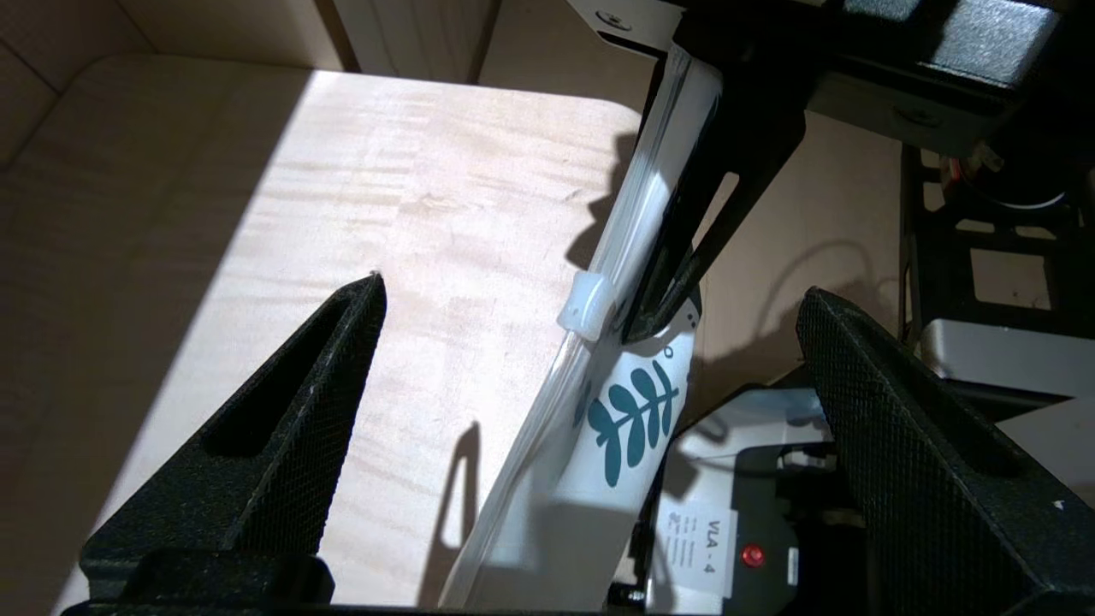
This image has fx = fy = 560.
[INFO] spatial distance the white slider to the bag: 56 mm.
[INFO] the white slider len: 13 mm.
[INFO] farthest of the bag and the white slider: The bag.
